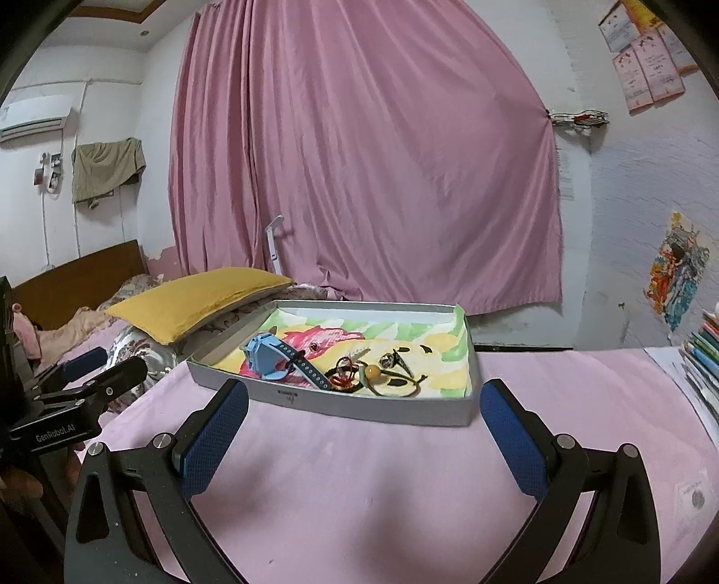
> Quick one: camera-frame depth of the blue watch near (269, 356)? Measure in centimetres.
32.7
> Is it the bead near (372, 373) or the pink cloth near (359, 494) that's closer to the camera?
pink cloth
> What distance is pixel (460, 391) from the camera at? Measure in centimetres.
27.4
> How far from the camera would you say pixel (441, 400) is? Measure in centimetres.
22.5
